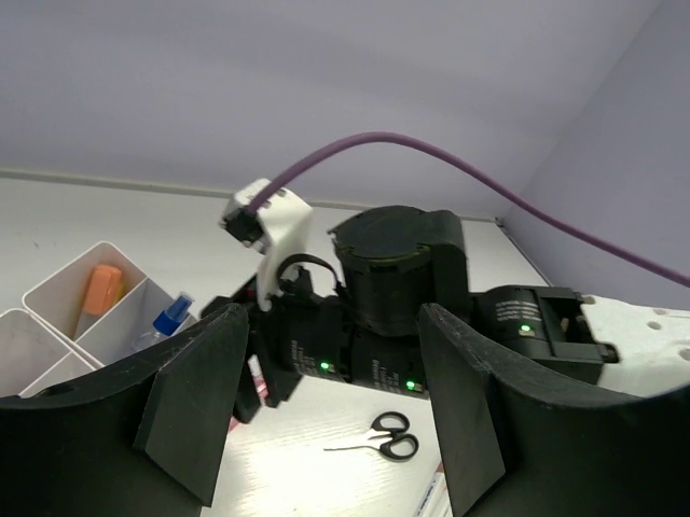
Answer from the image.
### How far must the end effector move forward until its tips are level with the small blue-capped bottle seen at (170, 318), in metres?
about 0.129 metres

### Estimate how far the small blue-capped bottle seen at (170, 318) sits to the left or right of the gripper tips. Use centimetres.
16.0 centimetres left

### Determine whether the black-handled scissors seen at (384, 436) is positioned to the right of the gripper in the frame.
yep

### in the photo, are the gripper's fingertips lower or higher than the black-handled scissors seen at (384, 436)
higher

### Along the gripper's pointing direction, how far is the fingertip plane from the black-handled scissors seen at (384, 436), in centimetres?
about 7.4 centimetres

